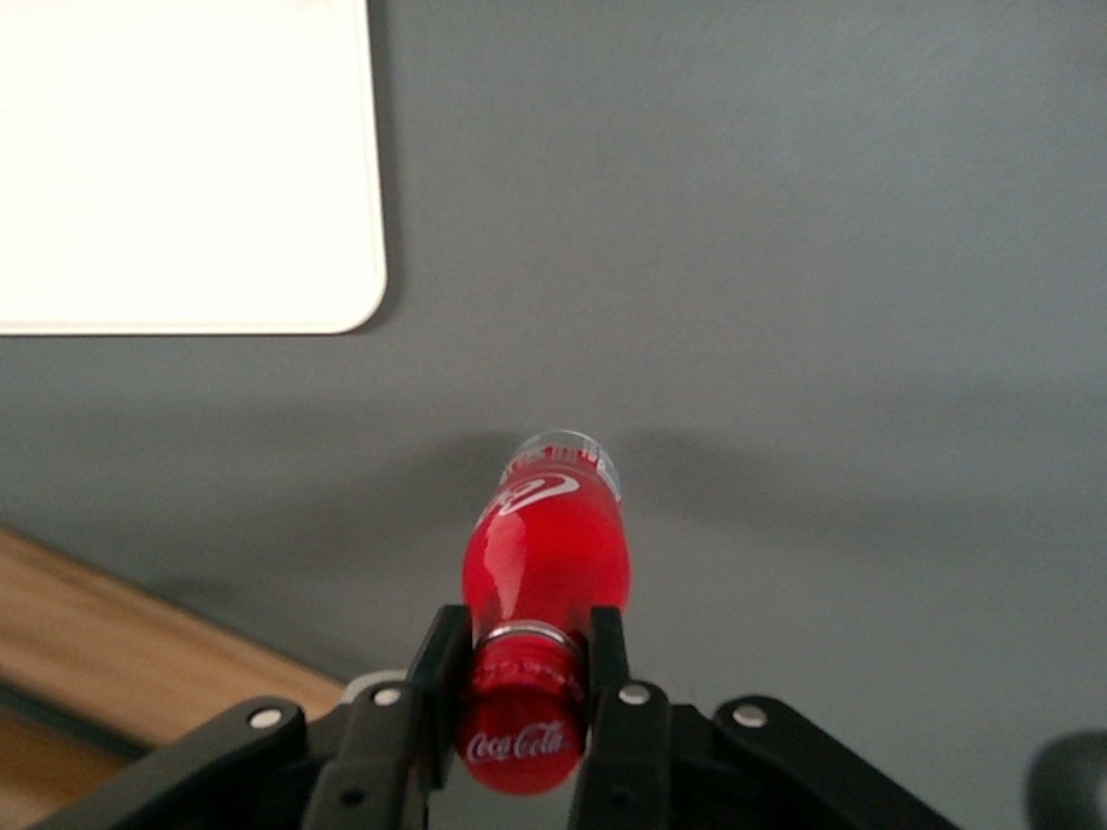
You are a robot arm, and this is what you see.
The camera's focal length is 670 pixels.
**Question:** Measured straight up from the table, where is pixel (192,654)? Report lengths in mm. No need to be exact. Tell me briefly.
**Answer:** Its height is 31 millimeters.

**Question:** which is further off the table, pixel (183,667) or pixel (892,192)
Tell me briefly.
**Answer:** Pixel (183,667) is higher.

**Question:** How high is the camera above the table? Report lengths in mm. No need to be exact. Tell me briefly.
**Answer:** It's 377 millimeters up.

